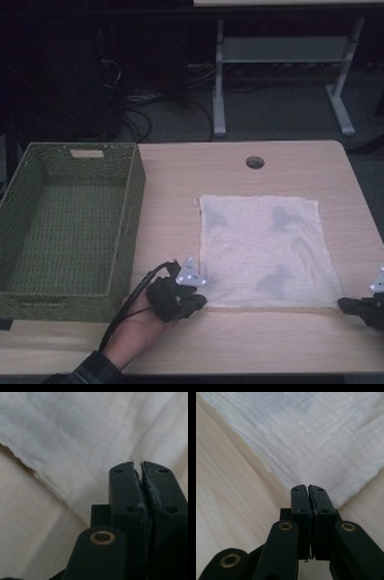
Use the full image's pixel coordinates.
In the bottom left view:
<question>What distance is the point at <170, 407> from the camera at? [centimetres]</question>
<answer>Somewhere near 13.6 centimetres.</answer>
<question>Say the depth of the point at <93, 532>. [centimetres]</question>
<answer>Looks like 7.5 centimetres.</answer>
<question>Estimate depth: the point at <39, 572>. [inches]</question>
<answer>The depth is 4.7 inches.</answer>
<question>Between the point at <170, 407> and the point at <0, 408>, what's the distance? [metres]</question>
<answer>~0.076 metres</answer>
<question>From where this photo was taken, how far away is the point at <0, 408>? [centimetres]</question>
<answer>Its depth is about 13.8 centimetres.</answer>
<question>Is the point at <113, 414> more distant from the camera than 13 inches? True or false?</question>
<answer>false</answer>
